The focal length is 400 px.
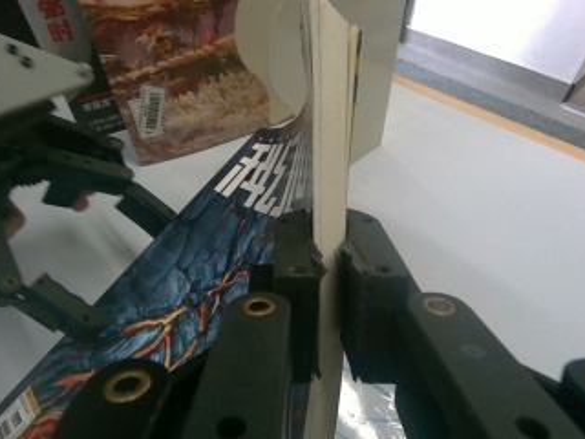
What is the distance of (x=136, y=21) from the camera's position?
11.87 inches

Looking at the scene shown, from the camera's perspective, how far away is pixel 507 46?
1.582m

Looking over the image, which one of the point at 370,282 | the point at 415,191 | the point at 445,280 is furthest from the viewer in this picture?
the point at 415,191

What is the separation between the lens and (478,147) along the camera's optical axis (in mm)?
373

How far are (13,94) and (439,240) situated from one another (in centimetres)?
27.4

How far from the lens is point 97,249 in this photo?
0.303 meters

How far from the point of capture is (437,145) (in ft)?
1.233

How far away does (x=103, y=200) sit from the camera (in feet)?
1.112

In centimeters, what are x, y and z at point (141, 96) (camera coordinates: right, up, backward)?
(-12.9, 10.5, -33.7)

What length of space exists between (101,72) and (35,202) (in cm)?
13.6

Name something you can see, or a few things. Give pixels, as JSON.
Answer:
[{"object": "magazine", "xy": [203, 247]}]

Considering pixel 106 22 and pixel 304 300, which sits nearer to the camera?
pixel 304 300

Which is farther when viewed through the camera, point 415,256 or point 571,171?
point 571,171

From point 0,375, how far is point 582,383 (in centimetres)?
29.5

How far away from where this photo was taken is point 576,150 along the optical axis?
38.6 cm

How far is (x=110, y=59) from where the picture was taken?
1.020ft

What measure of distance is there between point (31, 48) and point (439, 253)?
0.896ft

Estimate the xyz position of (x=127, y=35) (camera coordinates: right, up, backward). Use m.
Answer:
(-0.128, 0.143, -0.305)
